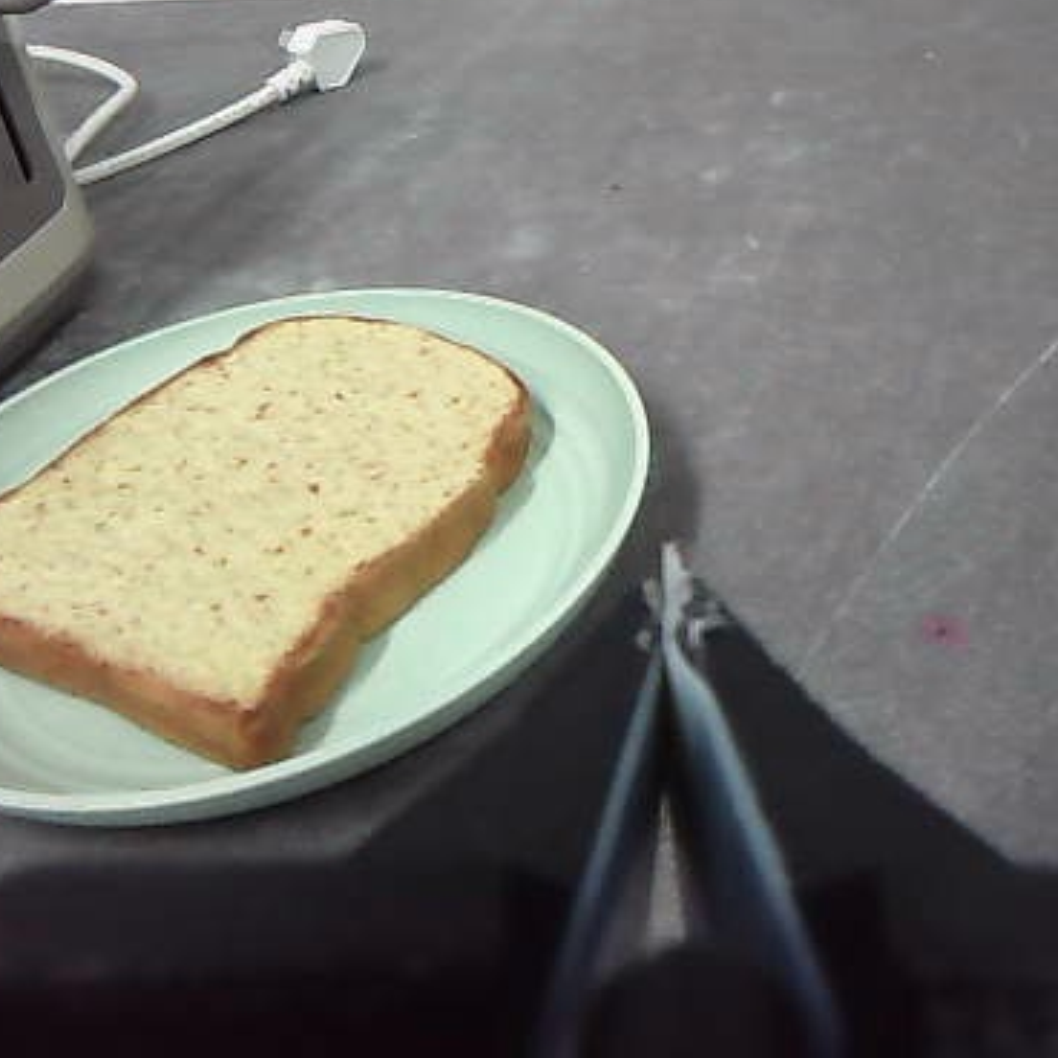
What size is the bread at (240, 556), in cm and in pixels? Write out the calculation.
Physical span ≈ 13.7 cm
Edge pixels: (55, 682), (510, 375)
Span in the image = √((510 − 55)² + (682 − 375)²) = 549 px
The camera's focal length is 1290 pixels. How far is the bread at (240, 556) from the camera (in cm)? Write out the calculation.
Distance from the camera = focal length × physical span / span in the image = 1290 × 13.7 / 549 = 32.2 cm
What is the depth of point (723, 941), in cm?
9.7
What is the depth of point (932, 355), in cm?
39.1
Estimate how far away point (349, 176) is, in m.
0.554
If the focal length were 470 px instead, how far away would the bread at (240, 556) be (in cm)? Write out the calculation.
Distance from the camera = focal length × physical span / span in the image = 470 × 13.7 / 549 = 11.7 cm
